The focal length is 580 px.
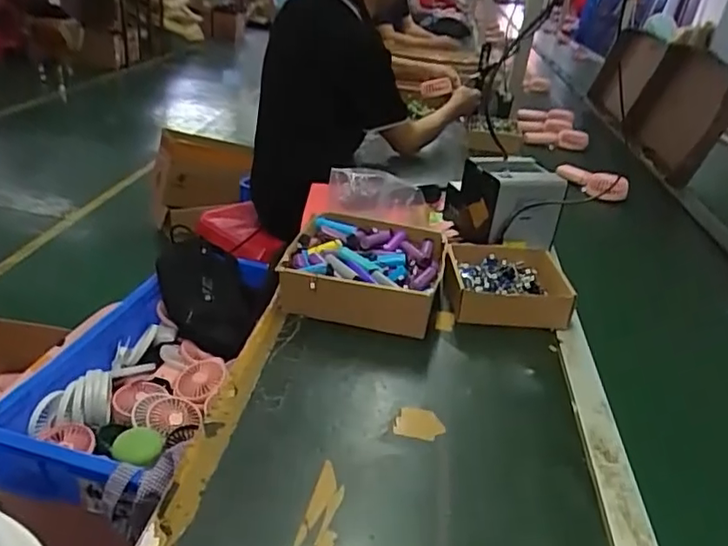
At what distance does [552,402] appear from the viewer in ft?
2.198

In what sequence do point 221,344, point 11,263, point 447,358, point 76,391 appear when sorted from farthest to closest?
point 11,263, point 221,344, point 76,391, point 447,358

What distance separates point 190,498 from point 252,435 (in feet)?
0.318

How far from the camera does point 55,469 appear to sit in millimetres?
768

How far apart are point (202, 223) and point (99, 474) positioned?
0.815 m

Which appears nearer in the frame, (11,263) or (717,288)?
(717,288)

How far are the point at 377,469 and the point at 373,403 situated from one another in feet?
0.284

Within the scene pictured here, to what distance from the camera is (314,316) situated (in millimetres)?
771

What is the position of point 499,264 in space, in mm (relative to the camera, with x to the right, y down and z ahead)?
(208, -13, 881)

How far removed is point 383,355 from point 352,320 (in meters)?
0.065

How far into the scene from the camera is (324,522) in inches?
19.87

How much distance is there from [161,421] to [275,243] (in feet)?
1.872

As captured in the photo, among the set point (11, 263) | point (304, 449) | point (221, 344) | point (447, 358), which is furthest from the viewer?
point (11, 263)

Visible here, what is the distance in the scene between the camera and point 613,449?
1.990 feet

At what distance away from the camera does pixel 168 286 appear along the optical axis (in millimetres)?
1130

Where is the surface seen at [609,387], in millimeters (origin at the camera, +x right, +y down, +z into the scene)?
(502, 234, 1176)

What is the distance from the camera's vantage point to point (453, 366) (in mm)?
718

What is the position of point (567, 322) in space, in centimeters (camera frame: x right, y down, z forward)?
(27.7, 6.7, 78.2)

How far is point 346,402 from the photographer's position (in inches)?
25.13

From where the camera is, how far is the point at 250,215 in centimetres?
146.5

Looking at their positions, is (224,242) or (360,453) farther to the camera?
(224,242)

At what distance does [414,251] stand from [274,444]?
383mm

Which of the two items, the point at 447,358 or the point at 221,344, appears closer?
the point at 447,358
